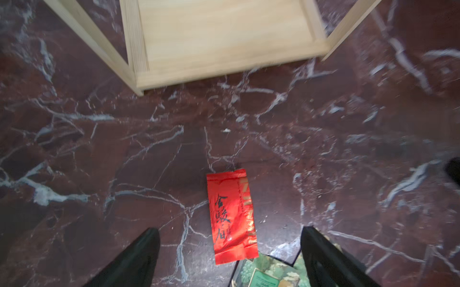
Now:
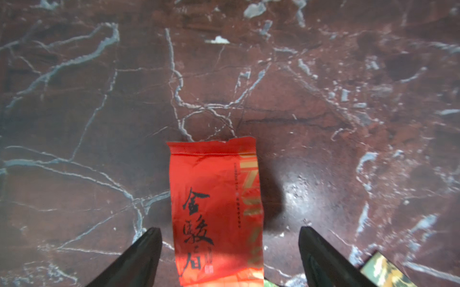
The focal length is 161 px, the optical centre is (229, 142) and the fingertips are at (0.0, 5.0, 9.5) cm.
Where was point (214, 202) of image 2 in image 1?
[229, 200]
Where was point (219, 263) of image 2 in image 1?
[234, 234]
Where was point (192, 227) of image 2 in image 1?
[220, 214]
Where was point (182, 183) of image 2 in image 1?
[214, 192]
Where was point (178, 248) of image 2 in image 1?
[213, 226]
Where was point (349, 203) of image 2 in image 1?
[293, 200]
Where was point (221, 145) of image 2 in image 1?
[231, 173]
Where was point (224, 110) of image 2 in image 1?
[230, 158]
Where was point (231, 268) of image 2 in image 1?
[240, 237]
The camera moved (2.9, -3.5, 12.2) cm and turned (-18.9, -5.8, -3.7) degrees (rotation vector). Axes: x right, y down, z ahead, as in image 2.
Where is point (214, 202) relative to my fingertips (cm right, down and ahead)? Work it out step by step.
In image 1: (229, 200)
Lens distortion: small
With the camera's turn undone = (229, 200) rotated by (18.9, 5.8, 3.7) degrees = (243, 145)
Disparity in y = 145 − 202 = -57 px
Pixels from centre = 145 − 142 = 3 px
Depth = (focal length × move down − pixels from centre × move ahead) ÷ disparity = (161 × (-3.5) − 3 × 12.2) ÷ (-57) = (-563.5 − 36.6) ÷ (-57) = -600.1 ÷ (-57) = 10.5 cm
Right of the camera ≈ -1.0 cm
Down from the camera ≈ 3.6 cm
Offset = (right, down, depth) − fingertips = (-1.0, 3.6, 10.5) − (0.0, 5.0, 9.5) = (-1.0, -1.4, 1.0) cm
If I closed now, would that point be between the fingertips? no
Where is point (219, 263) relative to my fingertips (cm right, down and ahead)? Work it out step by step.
In image 1: (234, 234)
Lens distortion: small
With the camera's turn undone = (234, 234) rotated by (18.9, 5.8, 3.7) degrees = (245, 174)
Disparity in y = 174 − 263 = -89 px
Pixels from centre = 174 − 142 = 32 px
Depth = (focal length × move down − pixels from centre × move ahead) ÷ disparity = (161 × (-3.5) − 32 × 12.2) ÷ (-89) = (-563.5 − 390.4) ÷ (-89) = -953.9 ÷ (-89) = 10.7 cm
Right of the camera ≈ -0.7 cm
Down from the camera ≈ 7.5 cm
Offset = (right, down, depth) − fingertips = (-0.7, 7.5, 10.7) − (0.0, 5.0, 9.5) = (-0.7, 2.5, 1.2) cm
If I closed now, would that point be between the fingertips? no
